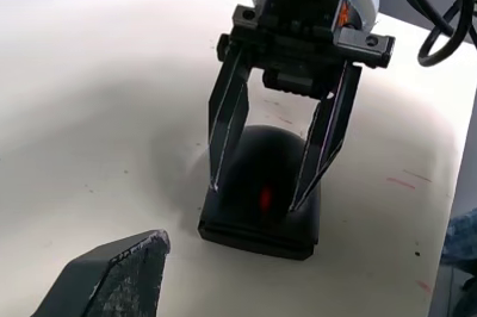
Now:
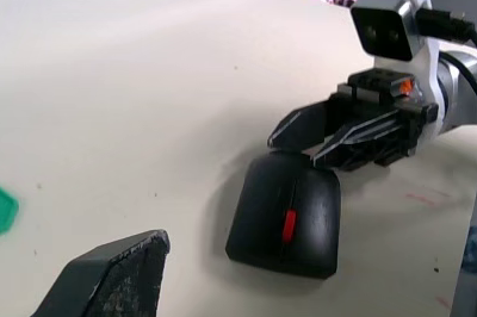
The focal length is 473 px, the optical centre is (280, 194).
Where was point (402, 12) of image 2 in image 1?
moved
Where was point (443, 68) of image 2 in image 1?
moved
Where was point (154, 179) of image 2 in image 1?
[124, 155]
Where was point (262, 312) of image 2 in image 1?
[238, 295]
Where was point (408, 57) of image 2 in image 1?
moved
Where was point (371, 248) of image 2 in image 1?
[352, 231]
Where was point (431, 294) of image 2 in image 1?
[412, 279]
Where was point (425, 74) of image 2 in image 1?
moved
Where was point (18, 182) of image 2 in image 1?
out of view
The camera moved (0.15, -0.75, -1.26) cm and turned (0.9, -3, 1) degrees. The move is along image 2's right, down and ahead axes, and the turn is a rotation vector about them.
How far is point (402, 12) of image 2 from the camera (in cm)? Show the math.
In image 1: it moved, so can't triangulate
Depth by eye ~ 27.4 cm
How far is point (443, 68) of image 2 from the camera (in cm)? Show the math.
In image 1: it moved, so can't triangulate
Depth by eye ~ 33.0 cm
